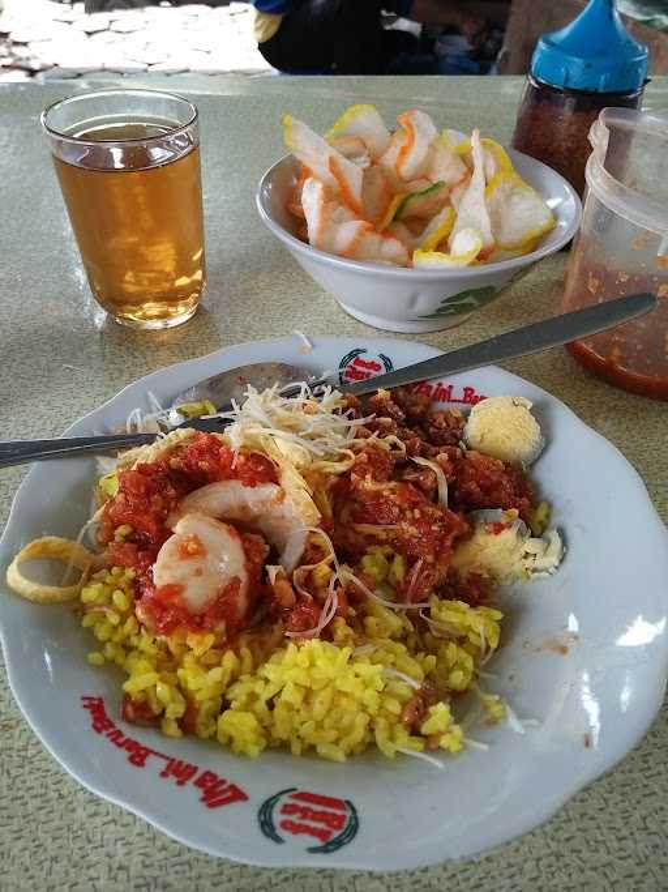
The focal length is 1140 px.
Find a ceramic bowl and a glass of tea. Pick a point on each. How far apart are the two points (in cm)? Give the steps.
Ceramic bowl: pixel (415, 285), depth ~ 46.7 cm
Glass of tea: pixel (133, 200), depth ~ 47.3 cm
Offset across the image ~ 12.2 cm
Depth offset = 47.3 - 46.7 = 0.6 cm
Straight-line distance = sqrt(offset across the image**2 + depth offset**2) = sqrt(12.2**2 + 0.6**2) = 12.2 cm
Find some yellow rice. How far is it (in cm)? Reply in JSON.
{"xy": [300, 674], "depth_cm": 35.7}
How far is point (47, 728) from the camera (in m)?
0.334
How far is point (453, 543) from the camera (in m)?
0.402
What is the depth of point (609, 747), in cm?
33.5
